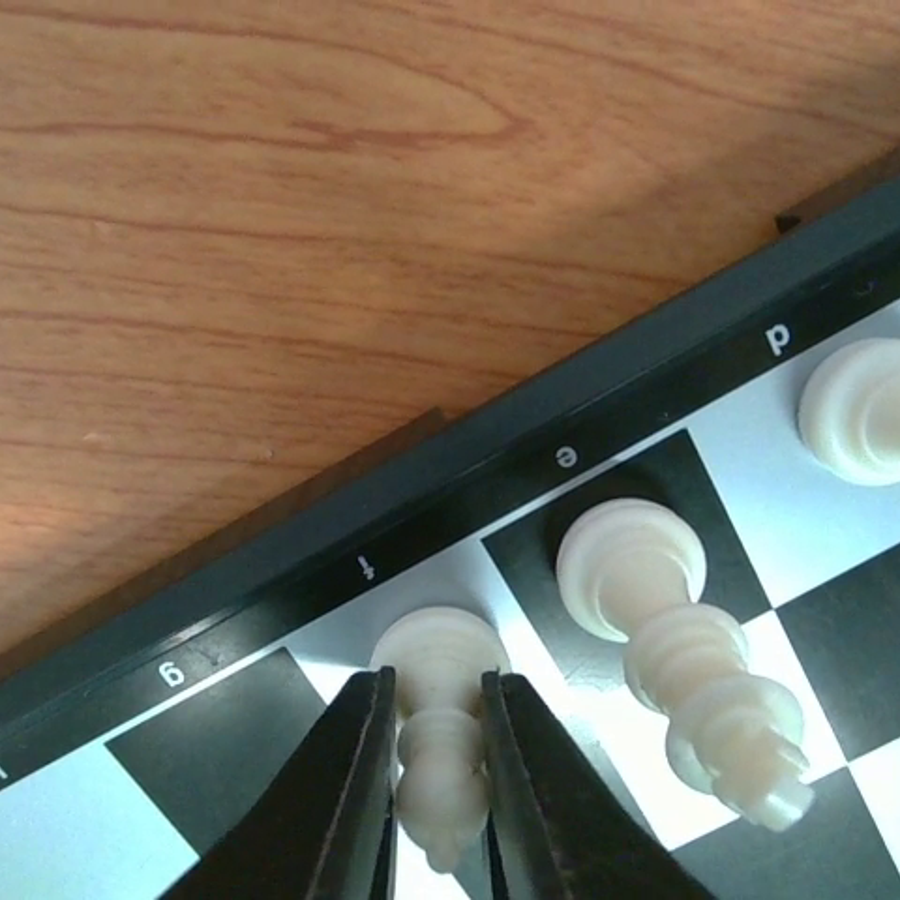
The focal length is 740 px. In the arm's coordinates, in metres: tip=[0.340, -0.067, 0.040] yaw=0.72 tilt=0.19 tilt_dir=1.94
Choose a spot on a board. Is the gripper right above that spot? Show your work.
Board: pixel (87, 777)
Going straight down, the gripper lands at: (441, 717)
Error right in the picture ~ -0.052 m
Error up in the picture ~ -0.015 m
Picture right, in the arm's axes = (cos(yaw), sin(yaw)) = (cos(0.72), sin(0.72)) = (0.752, 0.659)
Picture up, in the arm's axes = (-sin(yaw), cos(yaw)) = (-0.659, 0.752)
Move = error right * picture right + error up * picture up = -0.052 * (0.752, 0.659) + (-0.015) * (-0.659, 0.752) = (-0.029, -0.046) m
New position = tip + move = (0.340, -0.067) + (-0.029, -0.046) = (0.311, -0.113) m
Distance to move = sqrt((-0.029)**2 + (-0.046)**2) = 0.054 m
Lined up (within 0.02 m)? 0.054 >= 0.02, so no
